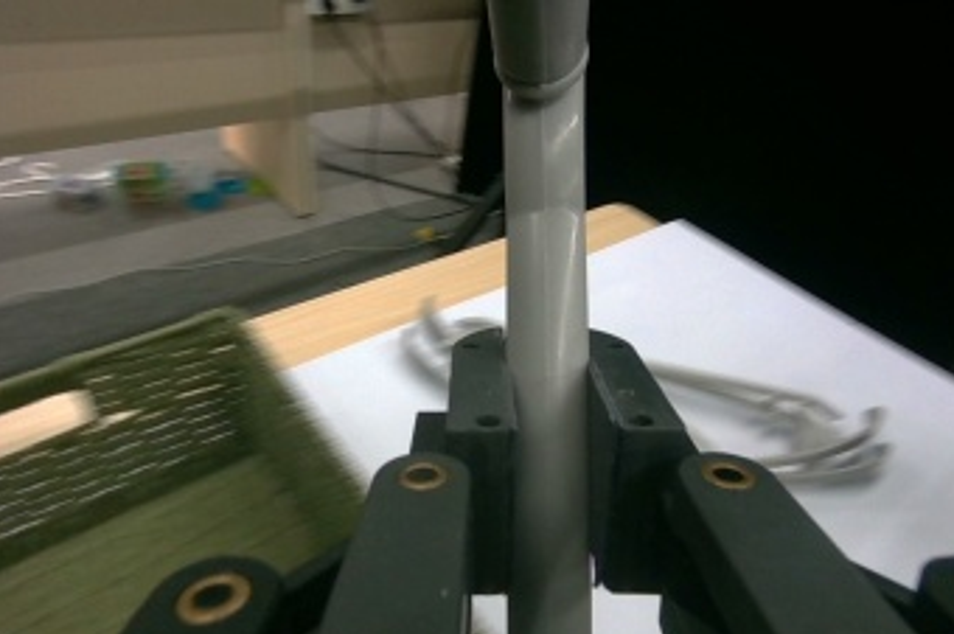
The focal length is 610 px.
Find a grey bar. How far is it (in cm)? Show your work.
Location: (545, 349)
Edge pixels: (505, 336), (586, 336)
Size in the image = 586 - 505 = 81 px
Real size ≈ 1.3 cm
Distance = focal length · real size / size in the image = 610 · 1.3 / 81 = 9.8 cm
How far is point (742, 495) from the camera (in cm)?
6.7
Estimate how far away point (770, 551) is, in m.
0.06
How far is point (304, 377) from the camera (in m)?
0.50
